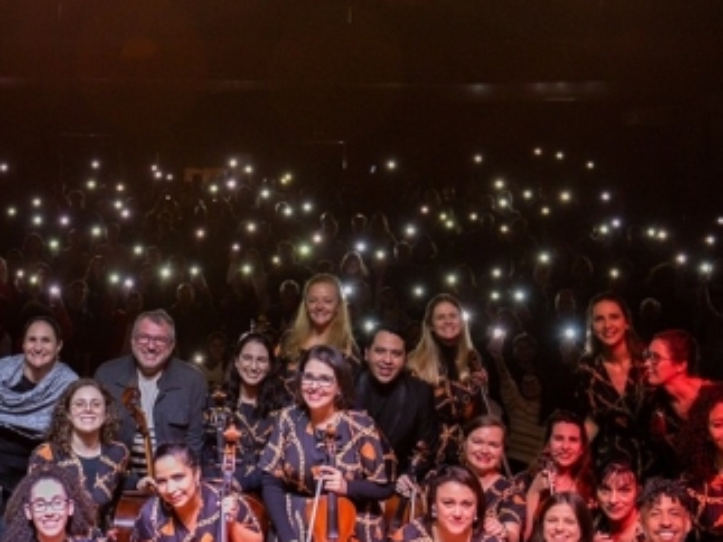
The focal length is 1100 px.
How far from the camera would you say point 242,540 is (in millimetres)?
3953

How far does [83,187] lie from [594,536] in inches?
423

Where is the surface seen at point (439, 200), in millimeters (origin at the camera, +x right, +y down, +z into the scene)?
(955, -871, 13854)

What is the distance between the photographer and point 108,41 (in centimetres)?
1197

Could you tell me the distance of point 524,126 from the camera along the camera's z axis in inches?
574

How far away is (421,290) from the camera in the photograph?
30.4 ft

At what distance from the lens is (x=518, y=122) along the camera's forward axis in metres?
14.6

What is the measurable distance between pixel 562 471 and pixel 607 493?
12.1 inches

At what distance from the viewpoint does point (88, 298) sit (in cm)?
807

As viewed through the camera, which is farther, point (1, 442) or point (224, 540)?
point (1, 442)

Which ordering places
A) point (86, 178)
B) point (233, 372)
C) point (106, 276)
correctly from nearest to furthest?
point (233, 372) → point (106, 276) → point (86, 178)

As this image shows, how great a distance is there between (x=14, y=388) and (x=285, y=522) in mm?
1377

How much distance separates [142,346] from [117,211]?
822 centimetres

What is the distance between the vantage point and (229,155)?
1478 cm

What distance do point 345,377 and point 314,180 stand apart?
10434 millimetres

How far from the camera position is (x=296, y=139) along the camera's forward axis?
48.5ft

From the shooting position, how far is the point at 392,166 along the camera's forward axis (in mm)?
14499

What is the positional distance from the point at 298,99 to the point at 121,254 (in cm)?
590

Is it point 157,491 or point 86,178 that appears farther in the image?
point 86,178

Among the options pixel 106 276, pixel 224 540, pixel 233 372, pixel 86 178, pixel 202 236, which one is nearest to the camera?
pixel 224 540

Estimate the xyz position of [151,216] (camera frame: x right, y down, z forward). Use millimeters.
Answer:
(-2464, -642, 12670)

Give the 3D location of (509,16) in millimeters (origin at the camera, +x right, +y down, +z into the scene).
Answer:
(1571, -2736, 12174)
